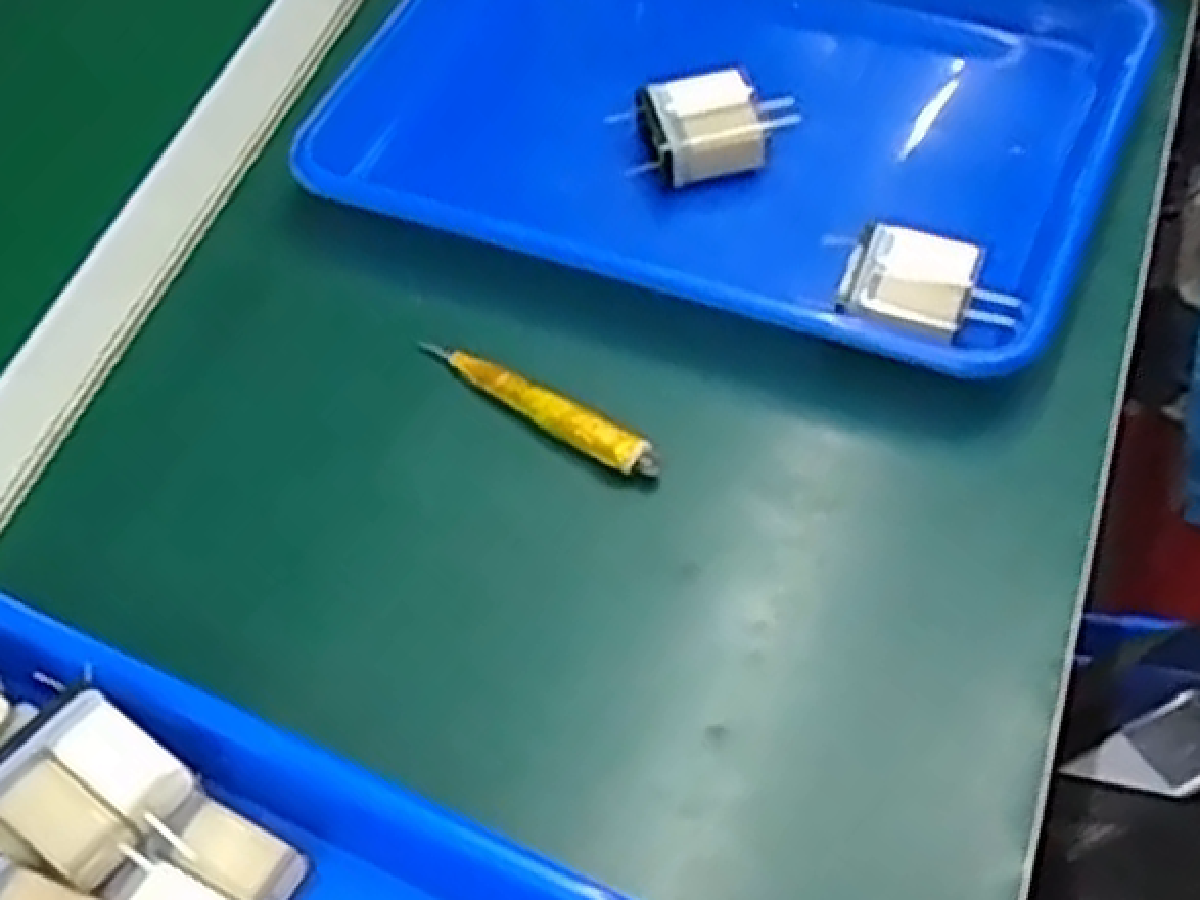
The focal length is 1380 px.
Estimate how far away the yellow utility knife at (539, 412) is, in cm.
54.5
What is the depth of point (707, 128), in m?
0.592
